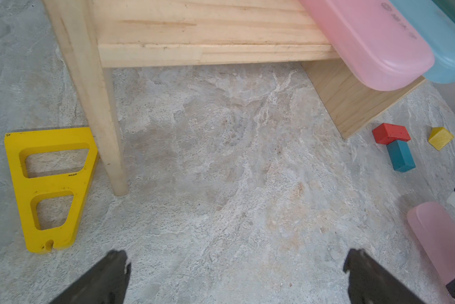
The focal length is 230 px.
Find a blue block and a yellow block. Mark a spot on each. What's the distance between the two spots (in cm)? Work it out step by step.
Blue block: pixel (397, 147), depth ≈ 44.9 cm
Yellow block: pixel (25, 143), depth ≈ 26.1 cm
Offset in the image plane ≈ 54.3 cm
Depth offset = 44.9 - 26.1 = 18.8 cm
Total distance = sqrt(offset in the image plane^2 + depth offset^2) = sqrt(54.3^2 + 18.8^2) = 57.5 cm
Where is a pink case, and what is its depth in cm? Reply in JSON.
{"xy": [381, 47], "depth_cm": 15.6}
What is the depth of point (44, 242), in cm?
22.6
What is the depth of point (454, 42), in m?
0.202
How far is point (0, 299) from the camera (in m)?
0.208
